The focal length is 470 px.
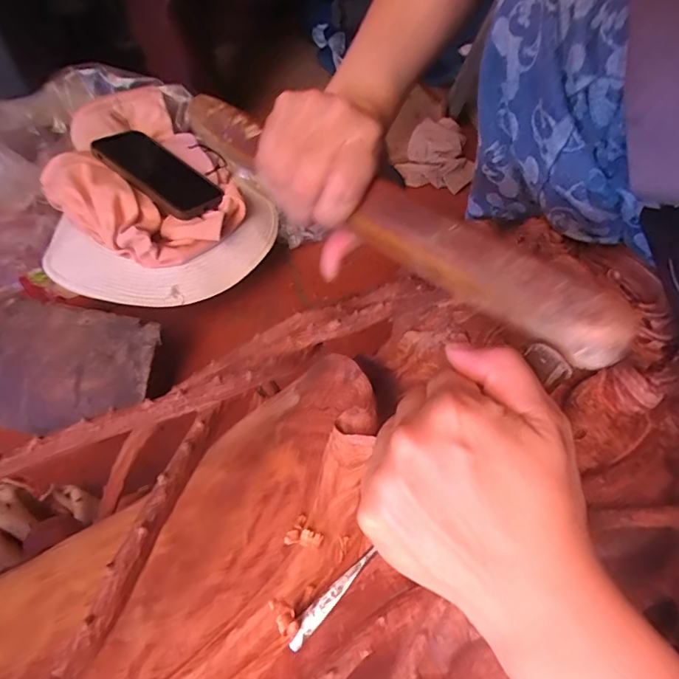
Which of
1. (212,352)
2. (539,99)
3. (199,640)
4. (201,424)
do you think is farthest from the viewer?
(212,352)

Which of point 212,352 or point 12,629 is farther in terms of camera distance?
point 212,352

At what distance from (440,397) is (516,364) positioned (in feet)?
0.119

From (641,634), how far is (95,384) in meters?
0.505

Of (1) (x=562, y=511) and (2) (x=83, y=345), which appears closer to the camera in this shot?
(1) (x=562, y=511)

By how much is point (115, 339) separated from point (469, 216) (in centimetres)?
39.3

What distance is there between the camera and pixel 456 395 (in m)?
0.185

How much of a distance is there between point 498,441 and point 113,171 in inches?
22.05

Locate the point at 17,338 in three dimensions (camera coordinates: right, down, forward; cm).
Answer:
(-35.6, -0.1, 52.0)

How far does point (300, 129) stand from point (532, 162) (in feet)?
0.561

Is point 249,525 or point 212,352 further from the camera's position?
point 212,352

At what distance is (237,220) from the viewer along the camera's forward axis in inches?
23.49

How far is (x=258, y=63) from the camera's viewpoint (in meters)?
1.028

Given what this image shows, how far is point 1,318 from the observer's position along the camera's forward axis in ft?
1.706

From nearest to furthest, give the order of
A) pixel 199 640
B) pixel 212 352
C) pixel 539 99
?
pixel 199 640
pixel 539 99
pixel 212 352

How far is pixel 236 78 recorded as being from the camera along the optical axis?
101.0 cm

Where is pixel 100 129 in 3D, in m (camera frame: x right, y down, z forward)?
(-0.324, -0.285, 0.638)

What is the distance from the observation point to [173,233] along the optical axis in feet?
1.808

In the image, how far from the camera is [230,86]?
1.005 m

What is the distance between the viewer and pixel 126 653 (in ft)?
0.596

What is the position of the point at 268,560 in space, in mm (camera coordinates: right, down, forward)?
(-33, 102, 217)

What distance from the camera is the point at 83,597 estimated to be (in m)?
0.195

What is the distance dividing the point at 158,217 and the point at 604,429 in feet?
1.643
